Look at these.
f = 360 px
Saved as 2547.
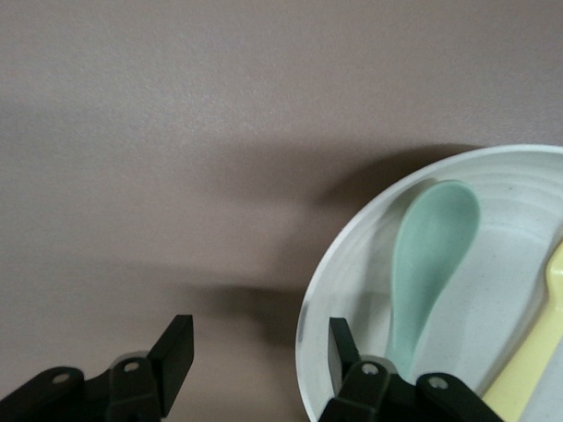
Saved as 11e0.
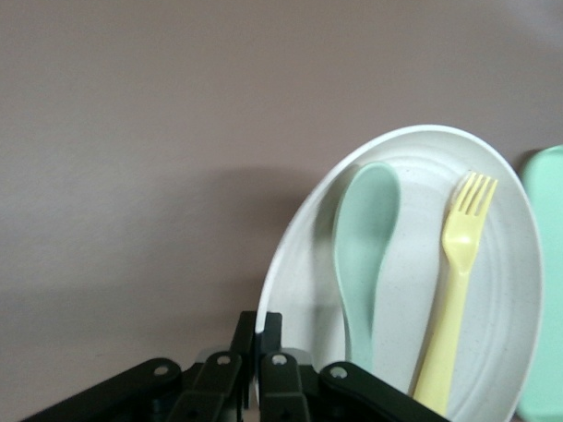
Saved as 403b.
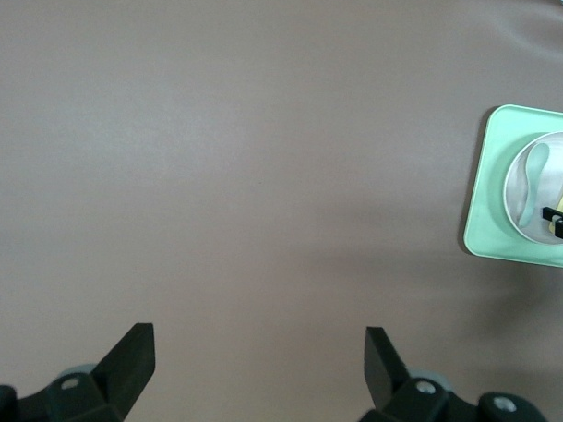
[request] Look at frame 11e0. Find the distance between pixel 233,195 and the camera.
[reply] Somewhere near 29.4 centimetres.
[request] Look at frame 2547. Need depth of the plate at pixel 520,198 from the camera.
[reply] 18.1 centimetres or so.
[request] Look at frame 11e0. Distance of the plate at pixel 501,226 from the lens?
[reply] Estimated at 20.4 centimetres.
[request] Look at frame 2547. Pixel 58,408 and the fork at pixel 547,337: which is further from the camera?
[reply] The fork at pixel 547,337 sits farther back.
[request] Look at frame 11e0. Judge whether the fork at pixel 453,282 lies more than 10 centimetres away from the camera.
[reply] Yep.
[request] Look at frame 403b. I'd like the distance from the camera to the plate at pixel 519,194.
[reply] 62.2 centimetres, roughly.
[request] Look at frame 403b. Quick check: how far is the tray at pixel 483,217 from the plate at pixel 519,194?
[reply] roughly 7.2 centimetres
